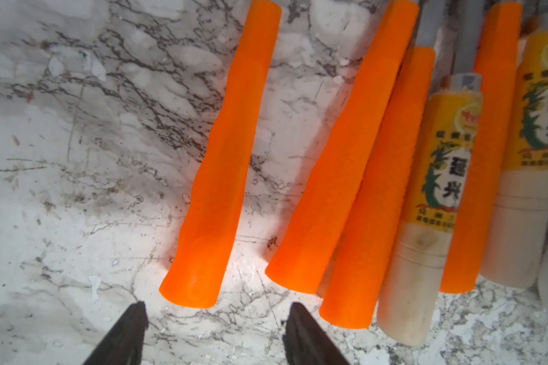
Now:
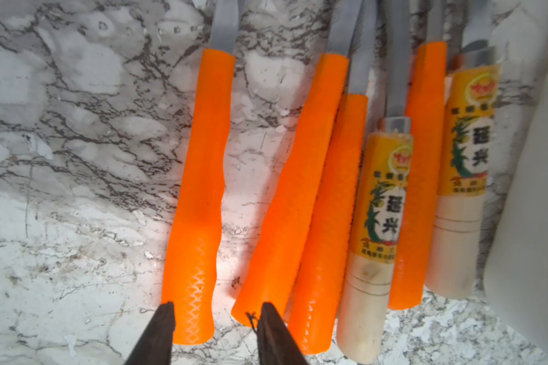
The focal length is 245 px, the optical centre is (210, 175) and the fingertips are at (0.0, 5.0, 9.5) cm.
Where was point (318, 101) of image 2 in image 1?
[383, 50]
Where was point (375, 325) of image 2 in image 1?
[427, 302]
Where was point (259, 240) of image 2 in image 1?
[301, 199]
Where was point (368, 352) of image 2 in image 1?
[417, 331]
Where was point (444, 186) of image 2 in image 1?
[510, 159]
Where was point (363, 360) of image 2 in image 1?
[409, 341]
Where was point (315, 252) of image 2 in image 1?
[364, 214]
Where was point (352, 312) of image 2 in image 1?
[400, 285]
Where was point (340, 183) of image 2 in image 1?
[399, 140]
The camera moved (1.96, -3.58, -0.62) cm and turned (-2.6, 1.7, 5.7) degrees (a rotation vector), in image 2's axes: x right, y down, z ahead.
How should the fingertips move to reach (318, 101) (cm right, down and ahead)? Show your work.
Same point in image 1: (383, 50)
Lens distortion: small
With the camera's turn undone = (383, 50) rotated by (2.6, -1.7, -5.7) degrees = (363, 22)
Shift in y = 22 - 101 = -79 px
Pixels from centre = 22 - 175 = -153 px
Depth = (focal length · move down - pixels from centre · move ahead) / shift = (245 · (-3.58) - (-153) · (-0.62)) / (-79) = (-877.1 - 94.86) / (-79) = -971.96 / (-79) = 12.3 cm
Right of the camera ≈ 5.4 cm
Down from the camera ≈ -3.5 cm
Offset = (right, down, depth) - fingertips = (5.4, -3.5, 12.3) - (0.0, 5.0, 9.5) = (5.4, -8.5, 2.8) cm
If I closed now, would that point be between the fingertips? no
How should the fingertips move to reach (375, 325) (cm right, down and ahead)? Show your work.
Same point in image 1: (427, 302)
Lens distortion: small
With the camera's turn undone = (427, 302) rotated by (2.6, -1.7, -5.7) degrees = (421, 265)
Shift in y = 265 - 325 = -60 px
Pixels from centre = 265 - 175 = 90 px
Depth = (focal length · move down - pixels from centre · move ahead) / shift = (245 · (-3.58) - 90 · (-0.62)) / (-60) = (-877.1 - (-55.8)) / (-60) = -821.3 / (-60) = 13.7 cm
Right of the camera ≈ 9.2 cm
Down from the camera ≈ 7.9 cm
Offset = (right, down, depth) - fingertips = (9.2, 7.9, 13.7) - (0.0, 5.0, 9.5) = (9.2, 2.9, 4.2) cm
If I closed now, would that point be between the fingertips? no
